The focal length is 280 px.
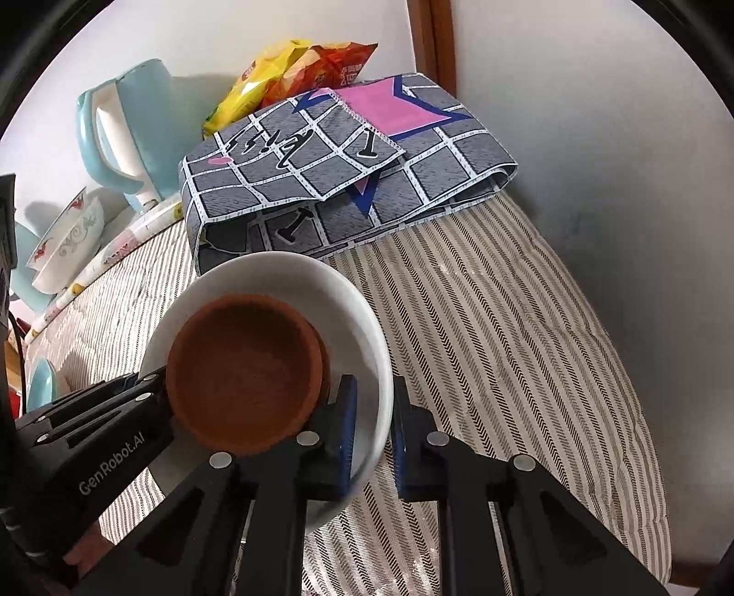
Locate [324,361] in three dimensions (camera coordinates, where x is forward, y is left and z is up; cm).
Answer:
(11.7, 2.0, -2.1)

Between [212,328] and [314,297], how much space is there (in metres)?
0.052

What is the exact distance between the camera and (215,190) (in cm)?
15.8

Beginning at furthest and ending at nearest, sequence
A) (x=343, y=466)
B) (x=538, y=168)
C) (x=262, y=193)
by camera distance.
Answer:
(x=538, y=168)
(x=262, y=193)
(x=343, y=466)

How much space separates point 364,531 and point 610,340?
0.188m

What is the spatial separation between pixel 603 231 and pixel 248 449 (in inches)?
13.85

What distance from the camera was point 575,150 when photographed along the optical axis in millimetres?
206

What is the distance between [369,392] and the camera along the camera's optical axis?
0.349 feet

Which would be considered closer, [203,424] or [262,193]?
[203,424]

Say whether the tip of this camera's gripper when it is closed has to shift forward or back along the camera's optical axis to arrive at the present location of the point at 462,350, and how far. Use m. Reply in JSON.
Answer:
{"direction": "forward", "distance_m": 0.021}

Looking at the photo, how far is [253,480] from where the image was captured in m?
0.061

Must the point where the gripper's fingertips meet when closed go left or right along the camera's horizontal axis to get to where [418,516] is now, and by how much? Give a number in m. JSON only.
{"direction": "right", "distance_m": 0.021}

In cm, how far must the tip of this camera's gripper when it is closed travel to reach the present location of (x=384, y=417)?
4.6

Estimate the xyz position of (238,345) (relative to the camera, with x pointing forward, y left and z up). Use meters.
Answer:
(0.121, 0.063, -0.016)

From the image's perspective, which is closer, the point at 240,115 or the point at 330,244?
the point at 330,244

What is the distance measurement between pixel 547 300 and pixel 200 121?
1.402 ft

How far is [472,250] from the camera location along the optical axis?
0.182 metres

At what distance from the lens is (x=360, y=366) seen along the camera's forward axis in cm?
11.4

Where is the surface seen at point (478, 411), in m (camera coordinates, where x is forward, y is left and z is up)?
(0.134, -0.055, -0.052)

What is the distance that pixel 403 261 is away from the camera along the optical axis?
0.610 feet

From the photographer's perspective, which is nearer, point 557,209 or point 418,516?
point 418,516

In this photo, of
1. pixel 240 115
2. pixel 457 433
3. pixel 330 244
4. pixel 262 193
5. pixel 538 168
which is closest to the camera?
pixel 457 433

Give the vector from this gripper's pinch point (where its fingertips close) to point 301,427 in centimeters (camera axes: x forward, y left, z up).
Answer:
(-2.8, 2.9, -0.8)

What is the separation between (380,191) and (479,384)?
0.150 meters

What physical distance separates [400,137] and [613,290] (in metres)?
0.273

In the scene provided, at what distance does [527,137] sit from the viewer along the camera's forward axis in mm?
270

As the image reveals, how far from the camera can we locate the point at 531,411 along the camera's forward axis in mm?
127
